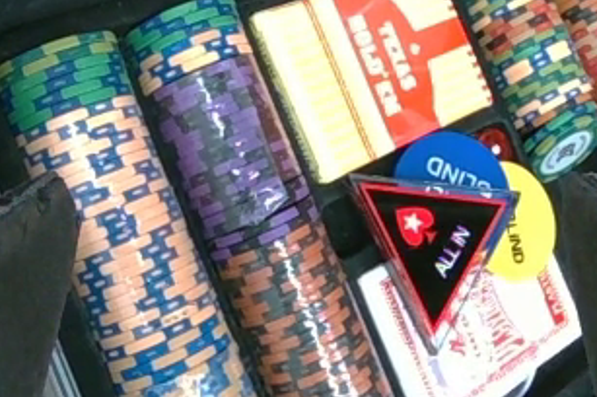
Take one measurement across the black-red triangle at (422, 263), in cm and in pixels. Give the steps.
Physical size: about 4.6 cm
Edge pixels: (415, 313), (433, 186)
Size in pixels = sqrt((433 - 415)^2 + (313 - 186)^2) = 128 px
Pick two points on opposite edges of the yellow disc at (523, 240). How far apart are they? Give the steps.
Physical size: about 4.3 cm
Edge pixels: (517, 279), (534, 175)
Size in pixels = sqrt((534 - 517)^2 + (279 - 175)^2) = 105 px
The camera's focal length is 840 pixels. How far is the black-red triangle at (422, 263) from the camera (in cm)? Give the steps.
Depth = focal length * physical size / size in pixels = 840 * 4.6 / 128 = 30.2 cm
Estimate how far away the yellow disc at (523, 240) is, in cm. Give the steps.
Depth = focal length * physical size / size in pixels = 840 * 4.3 / 105 = 34.4 cm
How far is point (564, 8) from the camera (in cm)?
37.6
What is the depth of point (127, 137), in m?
0.247
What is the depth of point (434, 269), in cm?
30.1
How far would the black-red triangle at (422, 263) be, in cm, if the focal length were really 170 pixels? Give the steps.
Depth = focal length * physical size / size in pixels = 170 * 4.6 / 128 = 6.1 cm
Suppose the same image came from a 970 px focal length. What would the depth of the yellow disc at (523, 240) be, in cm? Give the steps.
Depth = focal length * physical size / size in pixels = 970 * 4.3 / 105 = 39.7 cm
